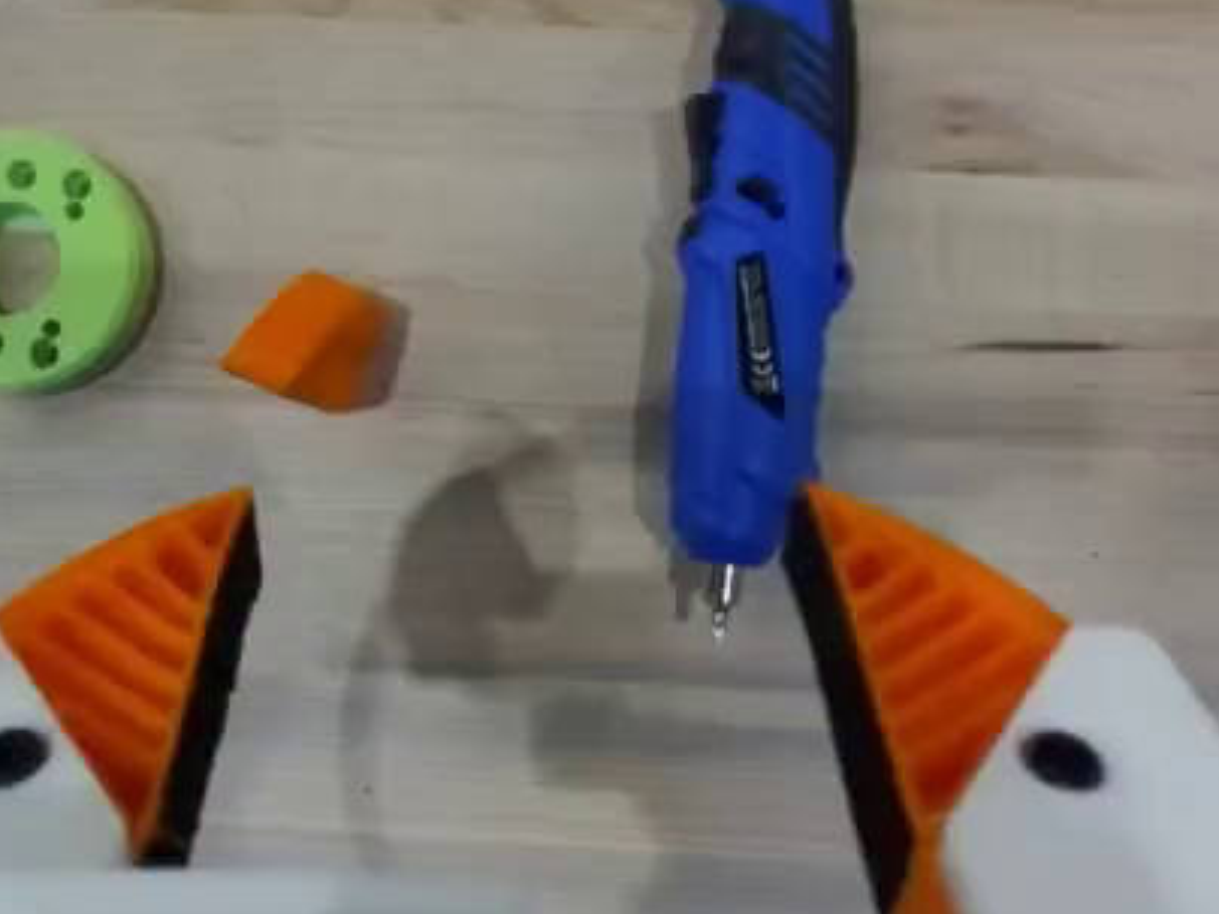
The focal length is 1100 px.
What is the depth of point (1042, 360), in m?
0.374
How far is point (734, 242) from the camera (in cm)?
33.9
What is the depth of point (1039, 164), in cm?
37.5
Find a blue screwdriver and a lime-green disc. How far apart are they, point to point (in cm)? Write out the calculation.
Blue screwdriver: pixel (767, 239), depth ≈ 33.7 cm
Lime-green disc: pixel (19, 224), depth ≈ 38.5 cm
Offset in the image plane ≈ 25.0 cm
Depth offset = 38.5 − 33.7 = 4.8 cm
Straight-line distance = √(offset in the image plane² + depth offset²) = √(25.0² + 4.8²) = 25.5 cm
